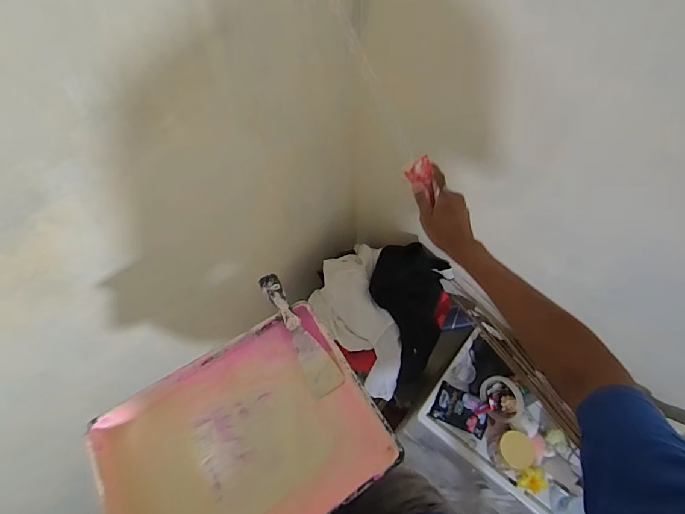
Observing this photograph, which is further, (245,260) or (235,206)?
(245,260)

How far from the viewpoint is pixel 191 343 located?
44.37 inches

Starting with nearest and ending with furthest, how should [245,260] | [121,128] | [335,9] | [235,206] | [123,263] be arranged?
[121,128]
[335,9]
[123,263]
[235,206]
[245,260]

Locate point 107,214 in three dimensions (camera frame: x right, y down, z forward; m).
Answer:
(-0.427, -0.078, 0.736)

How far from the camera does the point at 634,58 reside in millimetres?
568

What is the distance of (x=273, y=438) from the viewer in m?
0.582

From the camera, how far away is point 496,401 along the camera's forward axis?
45.68 inches

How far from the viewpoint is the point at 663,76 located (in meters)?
0.541

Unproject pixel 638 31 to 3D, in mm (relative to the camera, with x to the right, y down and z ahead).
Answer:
(406, -310, 544)

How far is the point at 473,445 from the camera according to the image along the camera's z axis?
45.36 inches

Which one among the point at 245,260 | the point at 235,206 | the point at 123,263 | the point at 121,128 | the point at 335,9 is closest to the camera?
the point at 121,128

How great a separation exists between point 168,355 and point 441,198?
2.849 feet

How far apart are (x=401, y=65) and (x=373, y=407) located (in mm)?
714

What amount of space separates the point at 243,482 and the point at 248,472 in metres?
0.014

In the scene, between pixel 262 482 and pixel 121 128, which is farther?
pixel 121 128

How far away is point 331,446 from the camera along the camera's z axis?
1.841ft

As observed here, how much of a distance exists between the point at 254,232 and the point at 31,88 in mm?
633

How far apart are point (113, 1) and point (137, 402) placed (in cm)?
54.6

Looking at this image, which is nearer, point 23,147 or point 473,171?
point 23,147

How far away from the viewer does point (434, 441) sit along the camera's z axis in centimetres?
138.5

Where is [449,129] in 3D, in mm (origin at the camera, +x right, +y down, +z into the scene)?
(247, -295, 923)

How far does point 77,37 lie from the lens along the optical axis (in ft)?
1.685

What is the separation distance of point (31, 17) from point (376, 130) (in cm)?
72.0
